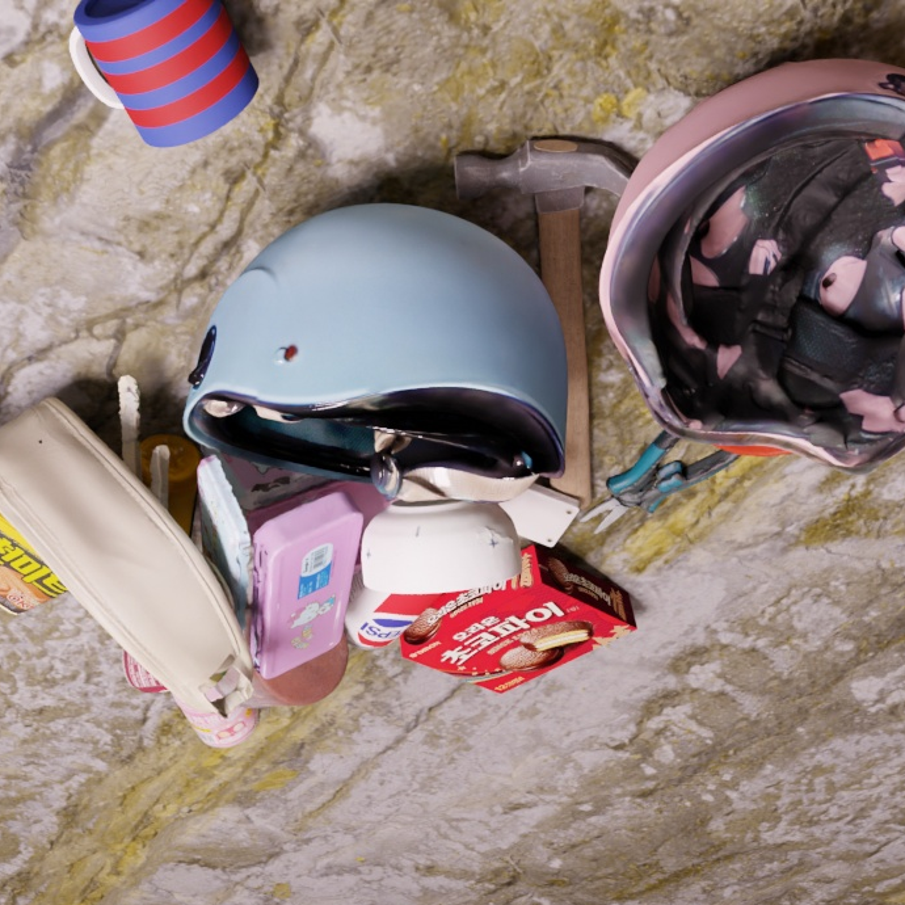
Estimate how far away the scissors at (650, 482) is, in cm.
92.1
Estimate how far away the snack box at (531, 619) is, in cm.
103.4
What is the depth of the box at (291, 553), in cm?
86.4
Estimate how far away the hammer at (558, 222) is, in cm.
83.2
